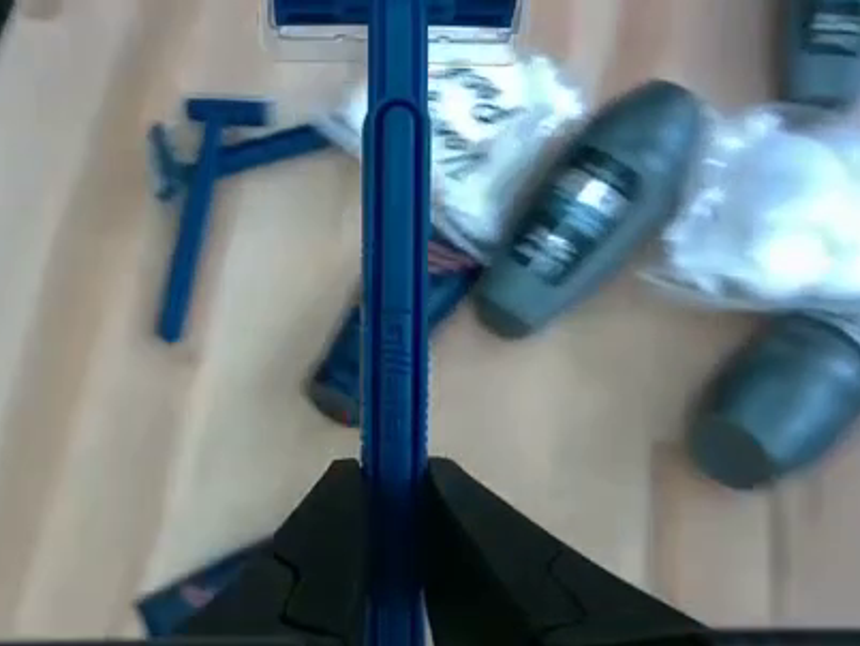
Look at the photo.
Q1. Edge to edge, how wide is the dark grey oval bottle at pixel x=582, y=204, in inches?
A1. 1.7

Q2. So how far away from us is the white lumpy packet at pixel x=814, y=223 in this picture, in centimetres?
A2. 24.7

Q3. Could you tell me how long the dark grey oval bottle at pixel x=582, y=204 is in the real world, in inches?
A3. 4.6

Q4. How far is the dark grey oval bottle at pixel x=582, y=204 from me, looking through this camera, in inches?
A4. 10.1

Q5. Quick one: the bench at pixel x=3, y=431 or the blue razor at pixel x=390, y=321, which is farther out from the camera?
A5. bench

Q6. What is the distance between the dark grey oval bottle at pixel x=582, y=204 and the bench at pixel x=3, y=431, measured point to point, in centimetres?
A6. 23.9

